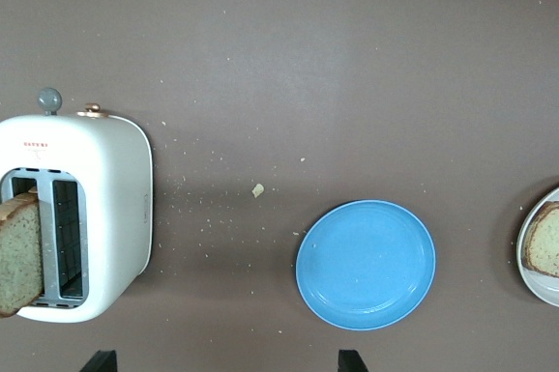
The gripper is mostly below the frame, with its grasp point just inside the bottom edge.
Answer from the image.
### how much to move the arm left or right and up or down so it lines up with the toaster at pixel x=114, y=204
A rough figure will do.
Roughly 13 centimetres left and 6 centimetres up.

